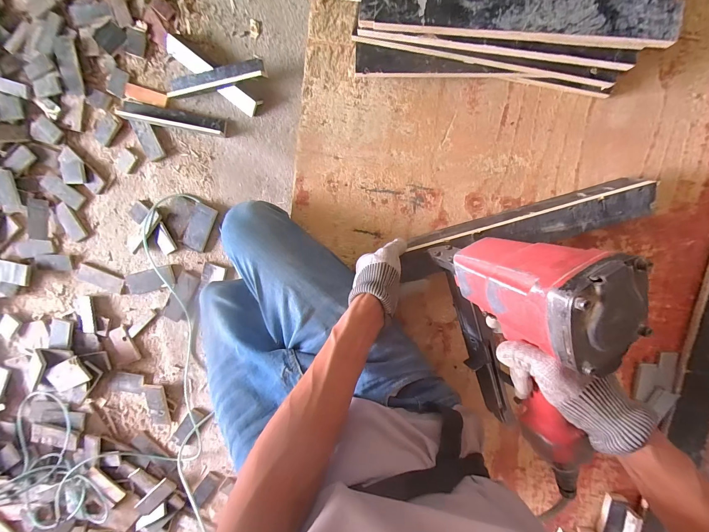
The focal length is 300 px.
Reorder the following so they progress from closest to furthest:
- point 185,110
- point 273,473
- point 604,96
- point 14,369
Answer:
1. point 273,473
2. point 604,96
3. point 185,110
4. point 14,369

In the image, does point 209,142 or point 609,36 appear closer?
point 609,36

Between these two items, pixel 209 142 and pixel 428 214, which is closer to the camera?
pixel 428 214

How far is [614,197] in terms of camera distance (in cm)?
42.2

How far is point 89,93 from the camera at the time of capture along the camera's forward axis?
3.847ft

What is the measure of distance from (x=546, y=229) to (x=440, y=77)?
28.6 centimetres

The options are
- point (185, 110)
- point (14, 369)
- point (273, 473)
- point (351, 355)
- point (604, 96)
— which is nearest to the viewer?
point (273, 473)

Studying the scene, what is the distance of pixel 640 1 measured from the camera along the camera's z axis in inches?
14.58

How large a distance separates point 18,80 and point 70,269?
75.7 cm

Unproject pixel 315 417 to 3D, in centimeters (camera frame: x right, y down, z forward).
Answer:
(-4.0, 15.5, 30.7)

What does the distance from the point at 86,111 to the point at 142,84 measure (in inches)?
9.90

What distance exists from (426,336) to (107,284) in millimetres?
1369

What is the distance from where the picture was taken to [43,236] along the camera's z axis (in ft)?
4.12

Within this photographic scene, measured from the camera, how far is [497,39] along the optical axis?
39.6 centimetres

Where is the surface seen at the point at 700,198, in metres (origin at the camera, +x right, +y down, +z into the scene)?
(0.551, -0.107, 0.477)

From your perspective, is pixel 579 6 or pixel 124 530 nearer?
pixel 579 6

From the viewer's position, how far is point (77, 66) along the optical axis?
3.787 ft

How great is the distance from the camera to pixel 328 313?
0.43 m

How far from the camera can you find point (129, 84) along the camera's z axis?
3.839 ft

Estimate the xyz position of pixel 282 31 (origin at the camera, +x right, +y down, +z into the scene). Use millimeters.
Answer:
(-266, -868, 1110)

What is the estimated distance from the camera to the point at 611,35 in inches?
14.67

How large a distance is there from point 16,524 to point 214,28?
243.9cm

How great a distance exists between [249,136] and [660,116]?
1.14m
